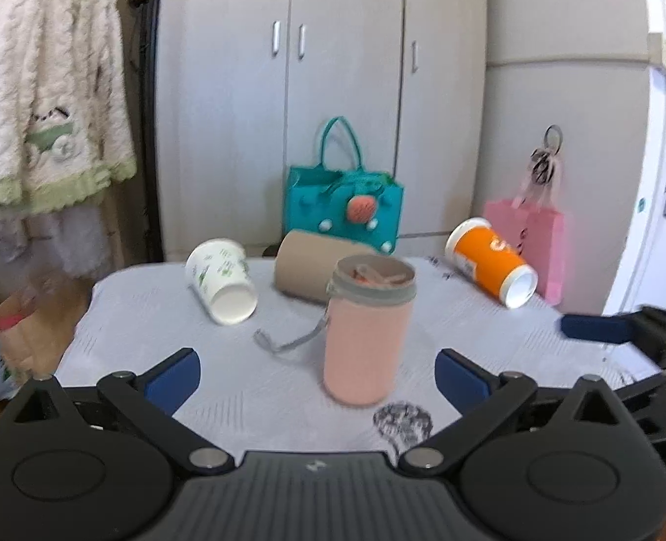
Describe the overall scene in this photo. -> Several cups stand or lie on a table covered with a pale cloth, with dark gripper parts in the foreground. Behind the table are pale cabinet doors and a teal bag. A fluffy garment hangs on the left, and another bag hangs on the right.
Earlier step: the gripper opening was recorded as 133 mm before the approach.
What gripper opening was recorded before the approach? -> 133 mm
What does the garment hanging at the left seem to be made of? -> It seems to be made of a soft, fluffy fabric.
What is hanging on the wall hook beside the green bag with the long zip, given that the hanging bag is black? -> The bag hanging at the right is pink, not black.
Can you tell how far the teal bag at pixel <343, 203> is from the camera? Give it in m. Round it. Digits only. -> 0.89
